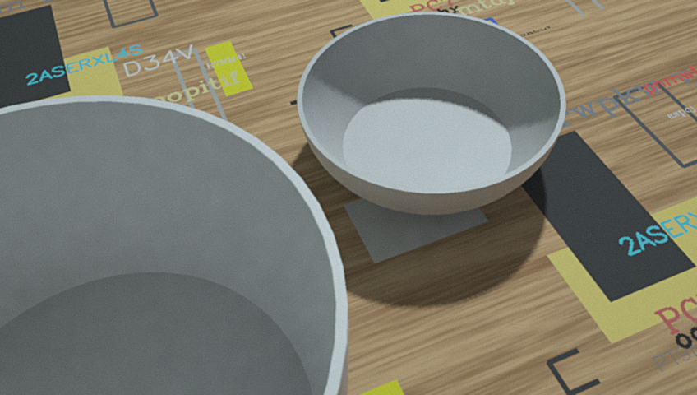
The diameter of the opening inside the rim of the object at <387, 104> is 9.1 cm.
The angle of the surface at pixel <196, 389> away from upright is 90 deg.
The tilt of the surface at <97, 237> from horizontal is 77 deg.
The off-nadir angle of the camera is 40 deg.
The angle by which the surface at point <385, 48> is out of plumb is 24 deg.
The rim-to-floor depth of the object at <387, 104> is 2.6 cm.
